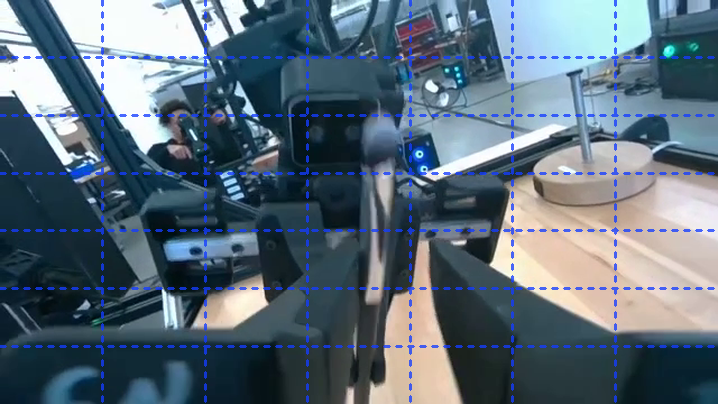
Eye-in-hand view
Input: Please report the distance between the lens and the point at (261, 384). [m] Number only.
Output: 0.036
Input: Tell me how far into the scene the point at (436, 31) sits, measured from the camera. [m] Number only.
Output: 4.774
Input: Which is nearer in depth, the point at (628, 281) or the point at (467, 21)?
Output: point at (628, 281)
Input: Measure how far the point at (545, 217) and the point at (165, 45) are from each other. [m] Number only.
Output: 4.461
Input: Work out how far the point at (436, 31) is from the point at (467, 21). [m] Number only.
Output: 0.400
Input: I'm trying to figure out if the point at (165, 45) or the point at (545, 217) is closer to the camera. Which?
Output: point at (545, 217)
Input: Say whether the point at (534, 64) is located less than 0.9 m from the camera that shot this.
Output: Yes
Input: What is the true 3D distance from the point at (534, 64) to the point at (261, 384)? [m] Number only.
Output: 0.486
